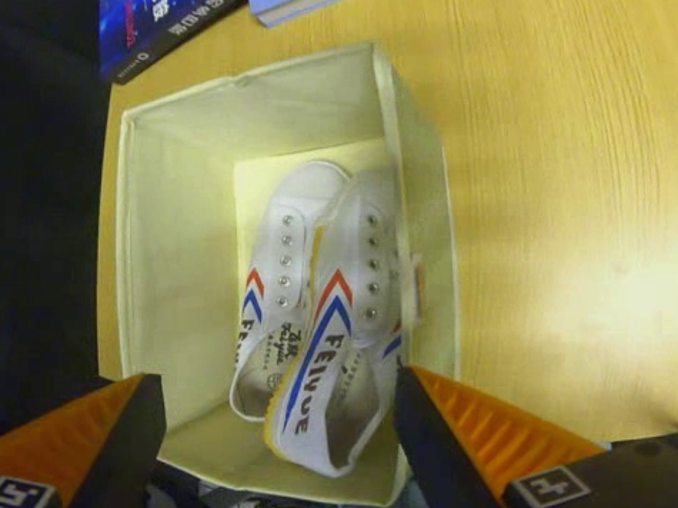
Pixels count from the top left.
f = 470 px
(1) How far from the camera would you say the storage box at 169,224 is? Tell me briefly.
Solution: The estimated depth of the storage box at 169,224 from the camera is 0.342 m.
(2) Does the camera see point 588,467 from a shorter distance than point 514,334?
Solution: Yep.
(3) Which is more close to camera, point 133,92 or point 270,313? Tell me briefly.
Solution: Between point 133,92 and point 270,313, the one more in the foreground is point 270,313.
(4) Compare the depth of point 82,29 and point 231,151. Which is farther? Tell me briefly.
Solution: Of point 82,29 and point 231,151, the more distant from the viewpoint is point 82,29.
